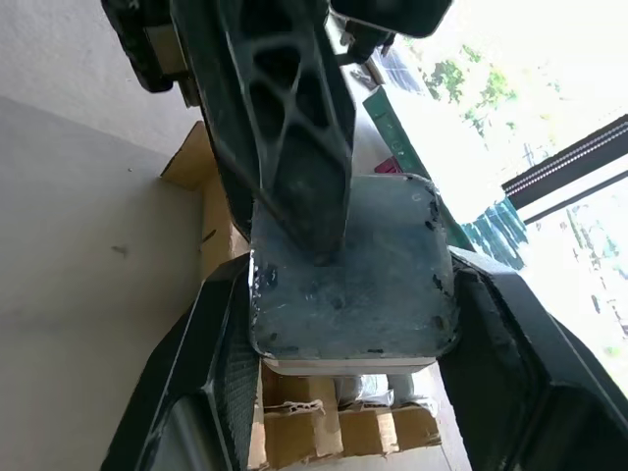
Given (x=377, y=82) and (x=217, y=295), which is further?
(x=377, y=82)

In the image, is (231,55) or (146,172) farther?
(146,172)

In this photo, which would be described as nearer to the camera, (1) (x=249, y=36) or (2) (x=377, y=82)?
(1) (x=249, y=36)

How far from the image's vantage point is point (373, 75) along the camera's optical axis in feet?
1.769

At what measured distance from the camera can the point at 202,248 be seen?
0.740 feet

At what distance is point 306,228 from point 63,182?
6.83 inches

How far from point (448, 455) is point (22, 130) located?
13.55 inches

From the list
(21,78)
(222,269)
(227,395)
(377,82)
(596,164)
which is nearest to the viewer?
(227,395)

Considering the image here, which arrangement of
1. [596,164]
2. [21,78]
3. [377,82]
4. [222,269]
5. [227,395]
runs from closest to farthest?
1. [227,395]
2. [222,269]
3. [21,78]
4. [377,82]
5. [596,164]

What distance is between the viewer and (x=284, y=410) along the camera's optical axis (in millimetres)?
191

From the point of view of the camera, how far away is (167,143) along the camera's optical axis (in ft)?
0.817

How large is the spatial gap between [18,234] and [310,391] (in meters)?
0.153

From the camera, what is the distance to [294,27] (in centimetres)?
6.6

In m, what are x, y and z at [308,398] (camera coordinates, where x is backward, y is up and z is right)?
(-0.190, -0.081, 0.000)

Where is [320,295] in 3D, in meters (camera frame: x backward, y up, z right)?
(-0.078, -0.012, 0.002)

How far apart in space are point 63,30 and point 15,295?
0.169 metres

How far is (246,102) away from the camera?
6.8cm

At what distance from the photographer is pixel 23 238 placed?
171mm

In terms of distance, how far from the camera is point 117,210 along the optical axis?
0.207 meters

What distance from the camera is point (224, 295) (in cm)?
7.5

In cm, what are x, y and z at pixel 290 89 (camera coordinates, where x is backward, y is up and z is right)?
(-6.8, 2.5, -0.3)

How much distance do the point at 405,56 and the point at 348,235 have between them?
23.78 inches
